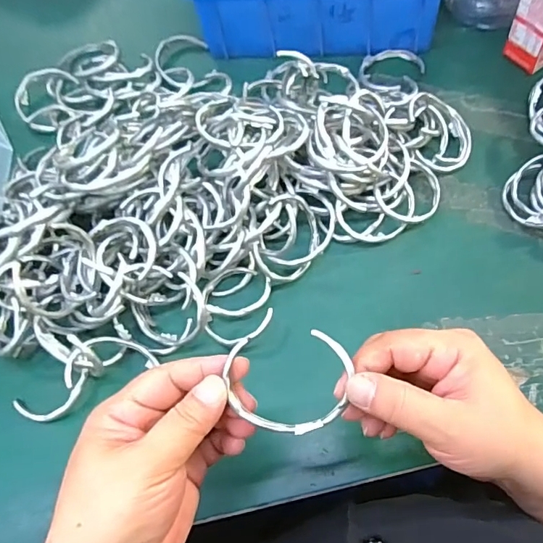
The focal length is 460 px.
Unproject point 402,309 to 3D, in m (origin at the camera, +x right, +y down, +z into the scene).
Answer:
(0.107, 0.031, 0.359)

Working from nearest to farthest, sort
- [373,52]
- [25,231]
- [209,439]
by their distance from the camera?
1. [209,439]
2. [25,231]
3. [373,52]

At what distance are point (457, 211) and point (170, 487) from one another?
31.1cm

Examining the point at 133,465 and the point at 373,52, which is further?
the point at 373,52

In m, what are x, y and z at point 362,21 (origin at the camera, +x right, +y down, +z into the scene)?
(0.090, -0.230, 0.459)

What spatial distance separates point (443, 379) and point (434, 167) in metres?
0.243

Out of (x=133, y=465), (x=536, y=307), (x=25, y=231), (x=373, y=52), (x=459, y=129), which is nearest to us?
(x=133, y=465)

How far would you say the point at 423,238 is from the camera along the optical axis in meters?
0.376

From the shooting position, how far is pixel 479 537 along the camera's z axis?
0.617 feet

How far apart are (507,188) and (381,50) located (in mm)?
194

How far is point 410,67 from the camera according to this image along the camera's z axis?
0.469 metres

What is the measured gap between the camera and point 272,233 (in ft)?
1.293

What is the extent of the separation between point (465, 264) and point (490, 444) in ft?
0.628

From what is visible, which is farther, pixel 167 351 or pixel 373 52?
pixel 373 52

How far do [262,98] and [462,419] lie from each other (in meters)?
0.370

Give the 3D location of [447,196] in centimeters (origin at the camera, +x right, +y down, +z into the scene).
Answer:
(15.6, -6.5, 39.6)

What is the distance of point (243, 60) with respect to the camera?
0.509 metres

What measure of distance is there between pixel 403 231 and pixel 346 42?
0.702ft

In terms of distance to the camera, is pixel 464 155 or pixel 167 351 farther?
pixel 464 155

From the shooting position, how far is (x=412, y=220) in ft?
1.251

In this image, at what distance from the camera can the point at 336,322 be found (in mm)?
364

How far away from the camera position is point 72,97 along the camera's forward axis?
487 millimetres

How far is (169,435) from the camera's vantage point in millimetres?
219
